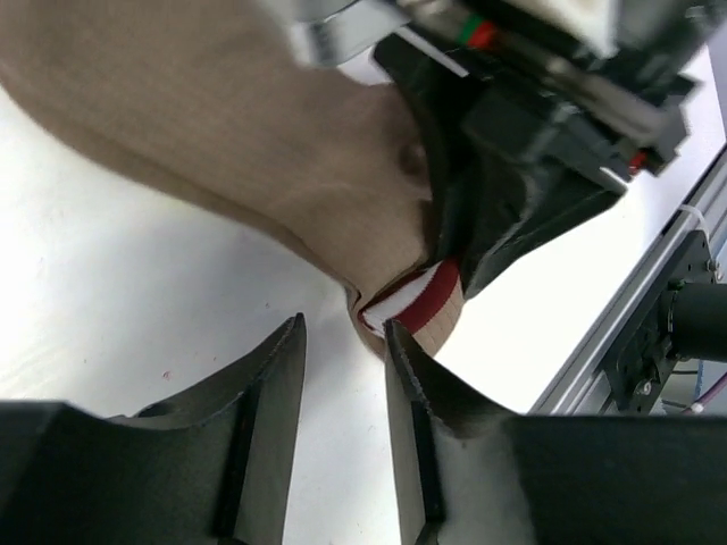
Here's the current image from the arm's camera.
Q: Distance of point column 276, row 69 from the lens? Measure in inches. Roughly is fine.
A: 7 in or so.
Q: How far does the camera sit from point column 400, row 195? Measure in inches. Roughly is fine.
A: Estimated at 8 in.
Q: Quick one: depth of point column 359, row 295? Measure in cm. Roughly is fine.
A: Point column 359, row 295 sits about 20 cm away.
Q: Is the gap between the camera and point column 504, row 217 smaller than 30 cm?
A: Yes.
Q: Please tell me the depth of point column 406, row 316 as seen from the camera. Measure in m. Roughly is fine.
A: Close to 0.19 m.
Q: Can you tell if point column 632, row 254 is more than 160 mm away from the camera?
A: Yes.
